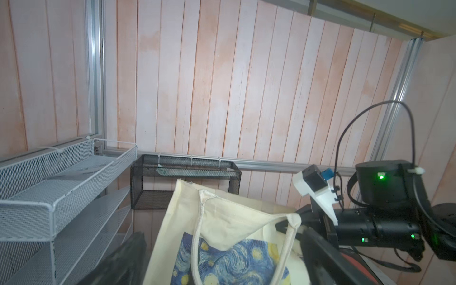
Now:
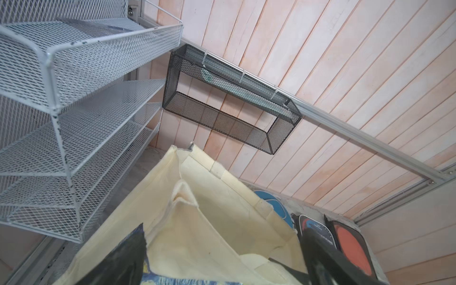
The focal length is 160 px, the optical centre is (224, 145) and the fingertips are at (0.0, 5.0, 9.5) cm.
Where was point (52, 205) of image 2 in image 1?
out of view
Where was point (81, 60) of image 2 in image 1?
[70, 200]
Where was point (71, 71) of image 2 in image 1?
[64, 209]
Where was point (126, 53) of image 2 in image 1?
[96, 184]
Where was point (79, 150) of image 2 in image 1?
[64, 265]
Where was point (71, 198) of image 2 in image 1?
out of view
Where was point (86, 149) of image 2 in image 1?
[68, 264]
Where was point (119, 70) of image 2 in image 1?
[93, 195]
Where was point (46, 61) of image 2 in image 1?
[52, 210]
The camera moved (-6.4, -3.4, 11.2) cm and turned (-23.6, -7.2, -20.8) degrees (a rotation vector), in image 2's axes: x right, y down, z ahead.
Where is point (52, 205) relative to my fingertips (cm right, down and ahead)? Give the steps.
Same point in image 1: out of view, so can't triangulate
Depth ≈ 20.2 cm
Right of the camera ≈ -21.8 cm
Down from the camera ≈ 7.1 cm
Offset = (right, down, depth) - fingertips = (-21.8, 7.1, 20.2) - (0.0, 5.0, 9.5) = (-21.8, 2.1, 10.7) cm
If I closed now, would that point be between the fingertips? no
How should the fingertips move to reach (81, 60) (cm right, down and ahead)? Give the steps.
Same point in image 1: (70, 200)
Lens distortion: small
Corrected for the turn = (70, 200) rotated by (23.6, 7.2, 20.8) degrees = (106, 82)
Parallax in x = 106 - 81 = 25 px
Pixels from centre = 106 - 224 = -118 px
Depth = (focal length × move right - pixels from centre × move ahead) / parallax = (160 × (-6.4) - (-118) × 11.2) / 25 = (-1024 - (-1321.6)) / 25 = 297.6 / 25 = 11.9 cm
Right of the camera ≈ -10.6 cm
Down from the camera ≈ -6.0 cm
Offset = (right, down, depth) - fingertips = (-10.6, -6.0, 11.9) - (0.0, 5.0, 9.5) = (-10.6, -11.0, 2.4) cm
If I closed now, would that point be between the fingertips? no
